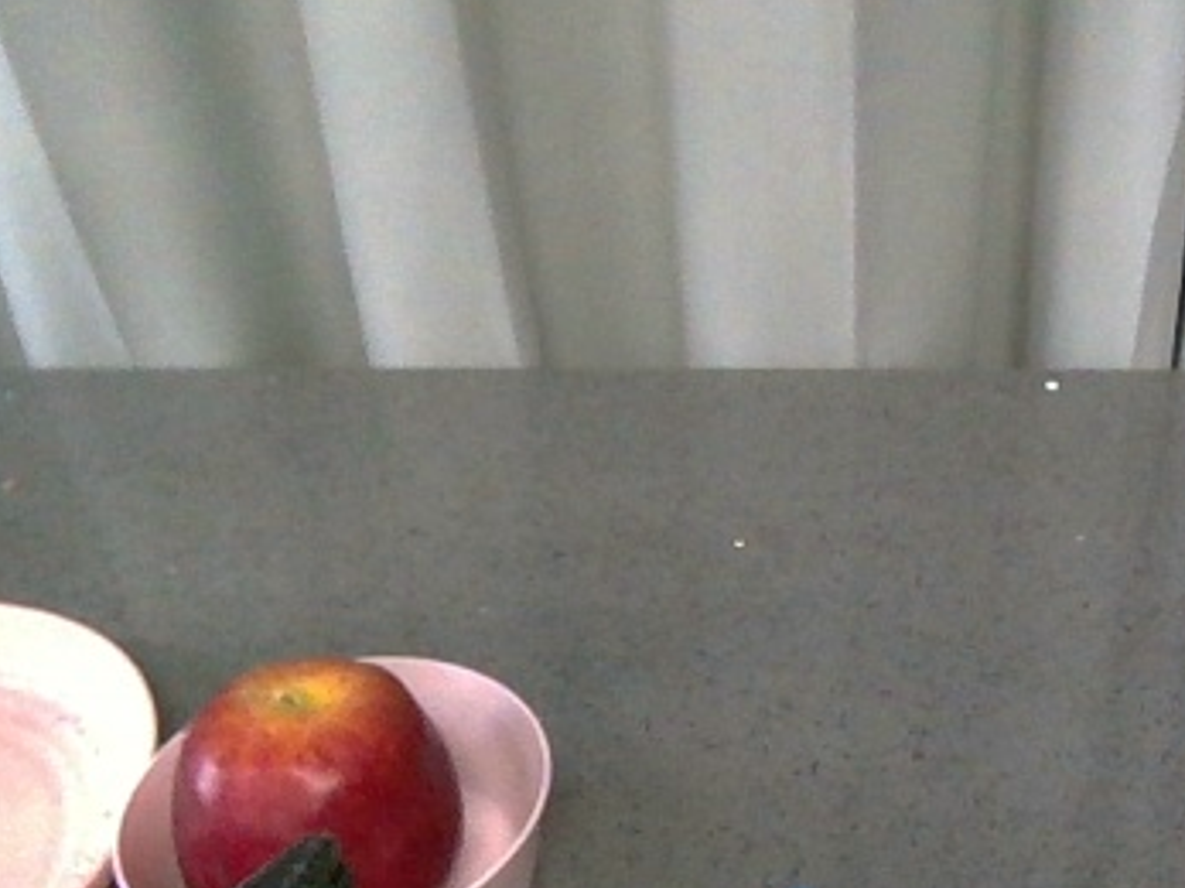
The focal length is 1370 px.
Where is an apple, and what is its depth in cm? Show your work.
Location: (315, 742)
Edge pixels: (180, 767), (459, 817)
Apparent span = √((459 - 180)² + (817 - 767)²) = 283 px
True span ≈ 7.4 cm
Distance from the camera = focal length · true span / apparent span = 1370 · 7.4 / 283 = 35.8 cm
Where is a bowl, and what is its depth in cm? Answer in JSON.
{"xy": [493, 732], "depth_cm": 41.9}
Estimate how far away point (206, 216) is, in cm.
69.0
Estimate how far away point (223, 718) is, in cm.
36.1
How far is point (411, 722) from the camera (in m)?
0.38
